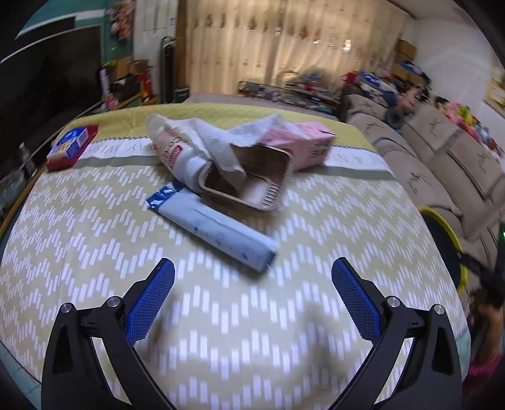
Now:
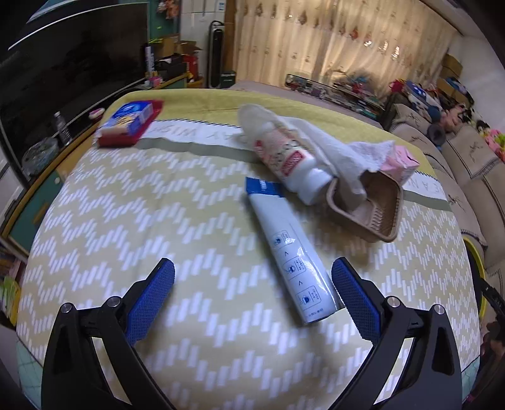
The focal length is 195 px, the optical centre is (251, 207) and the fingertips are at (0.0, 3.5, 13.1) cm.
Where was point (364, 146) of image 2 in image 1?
[245, 126]
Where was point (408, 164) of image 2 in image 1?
[315, 136]
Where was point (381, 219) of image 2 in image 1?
[276, 194]
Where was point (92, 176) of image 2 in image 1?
[42, 196]
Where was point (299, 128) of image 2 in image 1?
[189, 126]
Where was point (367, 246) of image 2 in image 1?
[265, 223]
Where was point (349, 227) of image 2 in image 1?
[236, 208]
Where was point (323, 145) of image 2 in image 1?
[203, 135]
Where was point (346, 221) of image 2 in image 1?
[226, 201]
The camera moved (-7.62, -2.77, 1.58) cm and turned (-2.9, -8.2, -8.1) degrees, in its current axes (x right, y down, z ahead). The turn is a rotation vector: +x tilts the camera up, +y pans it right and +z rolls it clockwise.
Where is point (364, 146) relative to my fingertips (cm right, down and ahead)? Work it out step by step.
Match in image 1: (245, 126)
Lens distortion: too large to triangulate
Depth ≈ 15.7 cm
Right of the camera ≈ 10.8 cm
Down from the camera ≈ -5.9 cm
Offset = (right, down, depth) - fingertips = (10.8, -5.9, 15.7) - (0.0, 3.5, 13.1) = (10.8, -9.4, 2.6) cm
Between the fingers? no
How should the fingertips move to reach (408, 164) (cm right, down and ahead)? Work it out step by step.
Match in image 1: (315, 136)
Lens distortion: too large to triangulate
Depth ≈ 17.8 cm
Right of the camera ≈ 19.4 cm
Down from the camera ≈ -5.4 cm
Offset = (right, down, depth) - fingertips = (19.4, -5.4, 17.8) - (0.0, 3.5, 13.1) = (19.4, -8.9, 4.7) cm
Between the fingers? no
